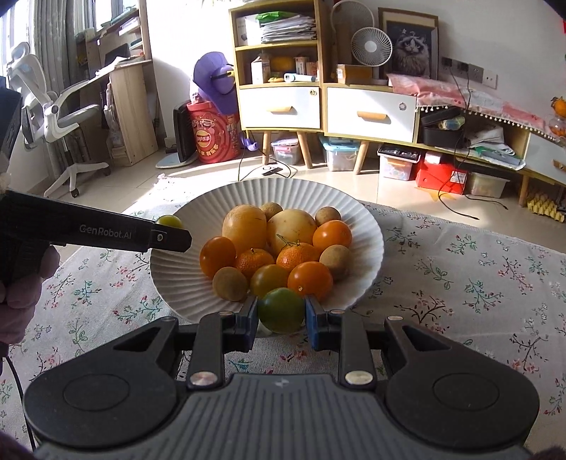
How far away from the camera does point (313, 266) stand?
17.3cm

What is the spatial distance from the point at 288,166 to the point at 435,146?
650 mm

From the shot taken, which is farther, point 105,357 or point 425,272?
point 425,272

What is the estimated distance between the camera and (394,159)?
3.302ft

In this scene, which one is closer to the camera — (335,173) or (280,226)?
(280,226)

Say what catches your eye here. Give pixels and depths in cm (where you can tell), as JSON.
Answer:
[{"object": "white ribbed plate", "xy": [364, 229], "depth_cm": 23.4}, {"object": "flowered tablecloth", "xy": [460, 276], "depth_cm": 21.9}, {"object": "office chair", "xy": [51, 127]}]

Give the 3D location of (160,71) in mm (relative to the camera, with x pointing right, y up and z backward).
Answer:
(-790, 1106, -1334)

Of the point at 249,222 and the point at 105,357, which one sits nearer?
the point at 105,357

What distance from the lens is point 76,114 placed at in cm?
111.4

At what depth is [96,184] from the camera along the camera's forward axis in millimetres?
1360

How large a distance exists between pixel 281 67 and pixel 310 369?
121.6 centimetres

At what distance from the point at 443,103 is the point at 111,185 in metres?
1.70

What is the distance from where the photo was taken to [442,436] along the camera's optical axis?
0.03 m

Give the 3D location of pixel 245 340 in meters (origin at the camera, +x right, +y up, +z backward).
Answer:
(-0.013, -0.037, -0.092)

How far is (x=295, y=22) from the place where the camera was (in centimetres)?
75.4

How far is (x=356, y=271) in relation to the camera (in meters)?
0.20

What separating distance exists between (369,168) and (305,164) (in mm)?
296

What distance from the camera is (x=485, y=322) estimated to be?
171mm
